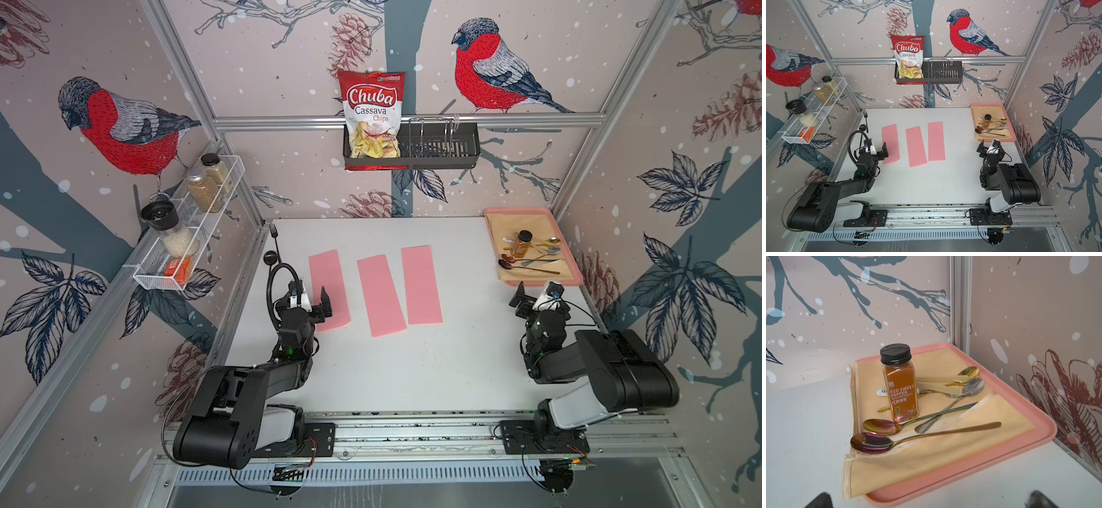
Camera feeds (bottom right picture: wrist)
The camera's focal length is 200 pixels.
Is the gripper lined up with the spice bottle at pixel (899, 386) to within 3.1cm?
No.
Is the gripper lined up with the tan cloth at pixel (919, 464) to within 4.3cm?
No.
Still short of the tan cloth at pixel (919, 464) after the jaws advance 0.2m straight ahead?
No.
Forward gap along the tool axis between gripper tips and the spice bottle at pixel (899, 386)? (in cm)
19.2
